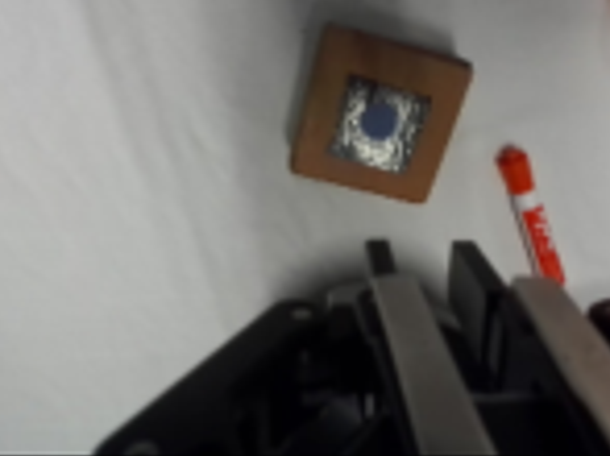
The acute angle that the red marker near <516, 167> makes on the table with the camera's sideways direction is 64°.
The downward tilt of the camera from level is 66°.
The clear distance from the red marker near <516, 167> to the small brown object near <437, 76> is 5.0 centimetres.
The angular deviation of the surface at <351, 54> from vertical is 89°.
